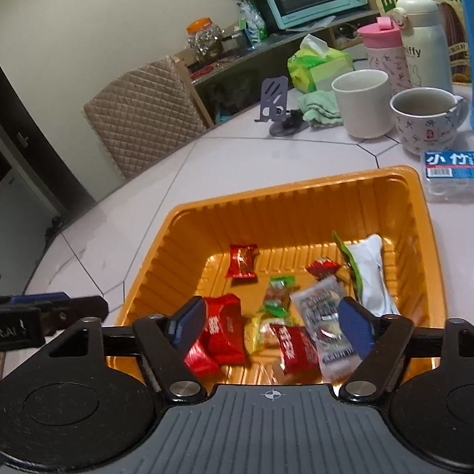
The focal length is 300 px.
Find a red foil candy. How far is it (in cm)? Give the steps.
Pixel: (240, 266)
Endpoints: (240, 278), (241, 245)
Span in pixels = √((241 − 240)² + (278 − 245)²) = 33 px
Actual span ≈ 3.7 cm
Distance from the camera = focal length × actual span ÷ span in pixels = 300 × 3.7 ÷ 33 = 33.6 cm
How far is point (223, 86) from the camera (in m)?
1.335
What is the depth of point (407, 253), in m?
0.227
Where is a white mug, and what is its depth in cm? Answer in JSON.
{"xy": [363, 92], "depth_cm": 35.7}
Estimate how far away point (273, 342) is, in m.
0.255
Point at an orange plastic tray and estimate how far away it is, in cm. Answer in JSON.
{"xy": [289, 221], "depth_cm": 31.0}
